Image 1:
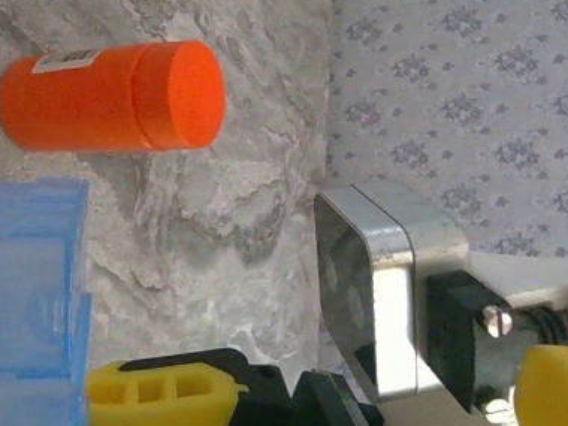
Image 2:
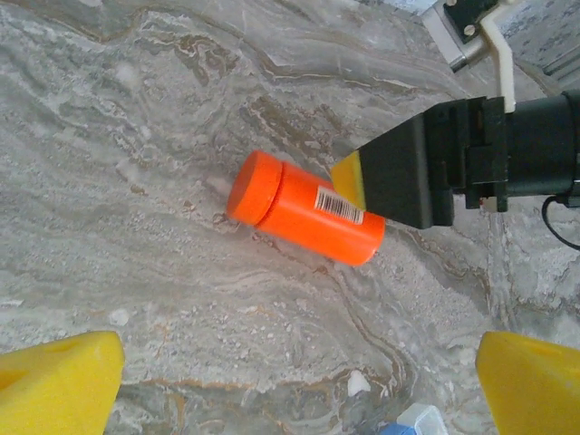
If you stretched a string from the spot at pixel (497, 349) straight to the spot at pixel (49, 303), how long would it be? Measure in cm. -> Roughly 21.9 cm.
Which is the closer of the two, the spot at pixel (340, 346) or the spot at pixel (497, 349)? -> The spot at pixel (497, 349) is the nearer one.
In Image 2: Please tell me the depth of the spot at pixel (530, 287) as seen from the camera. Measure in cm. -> That's 42.2 cm.
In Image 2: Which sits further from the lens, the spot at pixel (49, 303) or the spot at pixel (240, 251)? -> Looks like the spot at pixel (240, 251).
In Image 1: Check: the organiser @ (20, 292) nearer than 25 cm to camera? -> yep
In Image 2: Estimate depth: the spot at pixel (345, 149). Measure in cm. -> Depth: 34.3 cm.
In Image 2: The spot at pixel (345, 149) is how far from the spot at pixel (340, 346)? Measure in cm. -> It's about 17.9 cm.
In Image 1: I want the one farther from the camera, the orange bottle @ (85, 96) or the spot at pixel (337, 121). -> The spot at pixel (337, 121) is the farther one.
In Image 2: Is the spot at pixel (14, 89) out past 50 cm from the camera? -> nope
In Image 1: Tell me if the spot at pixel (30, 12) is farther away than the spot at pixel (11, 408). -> yep
